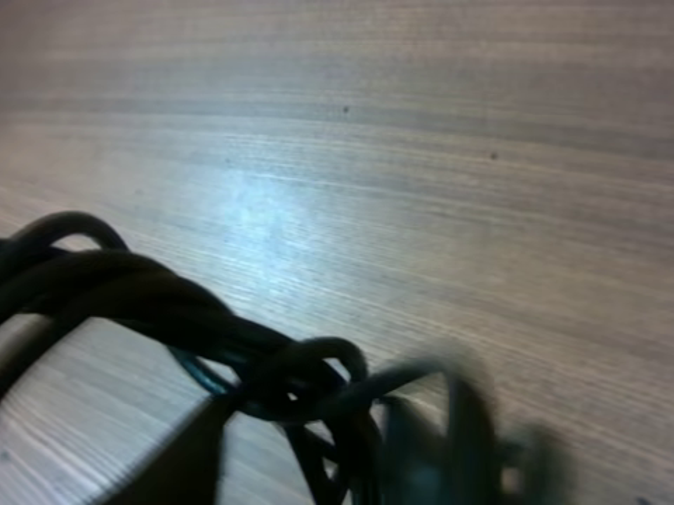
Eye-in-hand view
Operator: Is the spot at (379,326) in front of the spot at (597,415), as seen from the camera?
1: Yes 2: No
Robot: 2
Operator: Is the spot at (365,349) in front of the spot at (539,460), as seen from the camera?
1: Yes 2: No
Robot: 2
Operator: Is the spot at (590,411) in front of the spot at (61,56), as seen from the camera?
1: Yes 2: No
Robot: 1
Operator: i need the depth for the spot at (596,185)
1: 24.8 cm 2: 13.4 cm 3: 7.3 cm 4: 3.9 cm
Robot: 1
